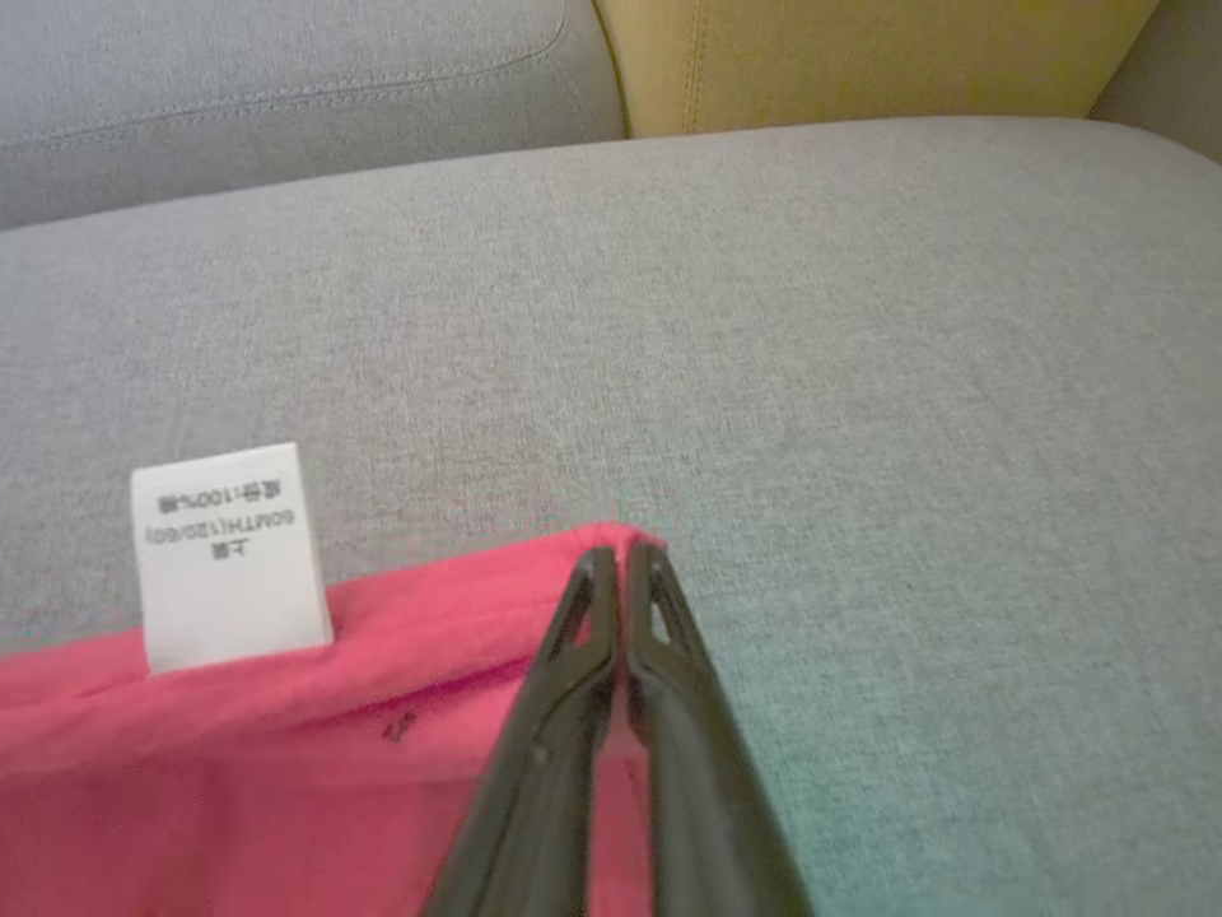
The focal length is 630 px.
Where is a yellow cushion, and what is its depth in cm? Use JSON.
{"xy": [732, 65], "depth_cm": 34.4}
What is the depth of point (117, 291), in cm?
22.6
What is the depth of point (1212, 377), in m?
0.20
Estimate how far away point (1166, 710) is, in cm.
15.2
